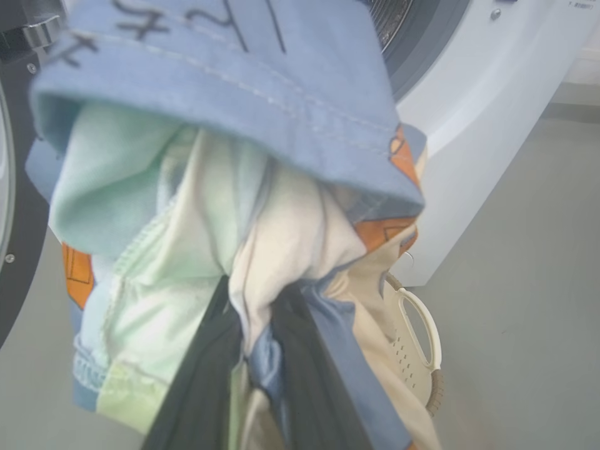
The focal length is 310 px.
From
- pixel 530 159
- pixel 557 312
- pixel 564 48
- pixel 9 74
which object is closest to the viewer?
pixel 9 74

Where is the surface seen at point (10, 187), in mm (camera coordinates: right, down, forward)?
(-205, -27, 191)

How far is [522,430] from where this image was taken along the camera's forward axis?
1.392 feet

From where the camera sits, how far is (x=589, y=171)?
926mm

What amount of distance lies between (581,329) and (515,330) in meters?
0.122

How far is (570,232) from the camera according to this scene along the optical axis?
28.53 inches

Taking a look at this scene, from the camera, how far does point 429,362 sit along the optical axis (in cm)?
36.4

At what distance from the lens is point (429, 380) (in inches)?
13.86

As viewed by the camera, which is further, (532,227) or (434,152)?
(532,227)

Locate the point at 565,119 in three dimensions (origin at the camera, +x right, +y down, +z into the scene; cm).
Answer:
(98.0, -39.1, 119.5)

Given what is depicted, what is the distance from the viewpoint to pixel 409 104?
0.322 meters

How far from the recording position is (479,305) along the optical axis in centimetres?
56.0

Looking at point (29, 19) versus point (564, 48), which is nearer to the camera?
point (29, 19)

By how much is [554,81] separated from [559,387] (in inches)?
16.83

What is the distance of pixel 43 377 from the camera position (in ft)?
1.298

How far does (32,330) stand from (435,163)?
633 mm

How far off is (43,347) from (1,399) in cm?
8.0

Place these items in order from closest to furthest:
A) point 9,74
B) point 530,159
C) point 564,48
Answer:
point 9,74, point 564,48, point 530,159

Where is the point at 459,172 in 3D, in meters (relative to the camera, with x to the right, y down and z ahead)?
(0.185, -0.061, 0.377)

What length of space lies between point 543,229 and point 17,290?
916 millimetres

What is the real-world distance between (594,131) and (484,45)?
1.223 meters

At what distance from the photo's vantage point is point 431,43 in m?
0.278

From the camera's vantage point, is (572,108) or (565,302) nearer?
(565,302)
